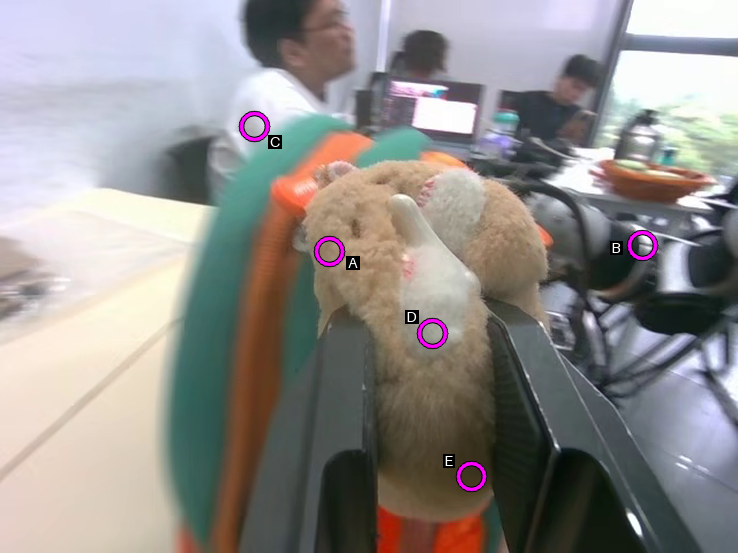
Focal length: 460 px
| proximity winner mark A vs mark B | Mark A |
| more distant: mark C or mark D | Mark C |
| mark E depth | 0.074 m |
